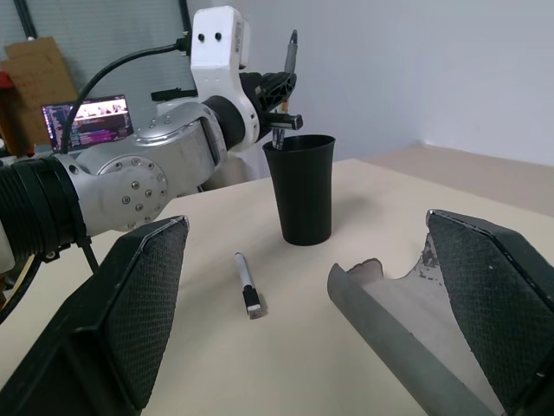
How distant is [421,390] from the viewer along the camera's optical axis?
7.81 inches

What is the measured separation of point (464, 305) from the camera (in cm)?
8.2

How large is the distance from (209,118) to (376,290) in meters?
0.206

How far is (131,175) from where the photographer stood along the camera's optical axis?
23.0cm

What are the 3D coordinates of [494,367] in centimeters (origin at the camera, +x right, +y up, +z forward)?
(4.6, -3.4, 7.1)

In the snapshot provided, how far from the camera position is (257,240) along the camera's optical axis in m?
0.429

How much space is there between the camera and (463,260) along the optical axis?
0.082 meters

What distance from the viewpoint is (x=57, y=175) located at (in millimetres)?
206

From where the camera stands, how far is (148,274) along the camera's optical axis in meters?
0.072

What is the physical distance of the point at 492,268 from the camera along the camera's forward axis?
2.80 inches

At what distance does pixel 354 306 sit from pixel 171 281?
0.662ft

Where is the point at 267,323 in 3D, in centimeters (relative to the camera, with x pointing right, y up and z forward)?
(-0.5, -9.8, 28.6)

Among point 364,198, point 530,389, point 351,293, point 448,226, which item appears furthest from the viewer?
point 364,198

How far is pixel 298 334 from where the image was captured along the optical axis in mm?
269

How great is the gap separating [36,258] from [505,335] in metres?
0.243

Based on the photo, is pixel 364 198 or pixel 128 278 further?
pixel 364 198

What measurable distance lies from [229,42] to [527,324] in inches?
10.71

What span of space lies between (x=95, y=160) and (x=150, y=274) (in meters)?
0.181

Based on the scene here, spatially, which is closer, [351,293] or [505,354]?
[505,354]

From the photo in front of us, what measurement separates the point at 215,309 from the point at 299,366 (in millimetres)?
100

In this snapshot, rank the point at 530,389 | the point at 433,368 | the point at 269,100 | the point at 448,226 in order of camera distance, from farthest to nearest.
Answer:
the point at 269,100
the point at 433,368
the point at 448,226
the point at 530,389

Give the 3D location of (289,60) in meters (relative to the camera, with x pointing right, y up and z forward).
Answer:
(0.018, 0.168, 0.392)
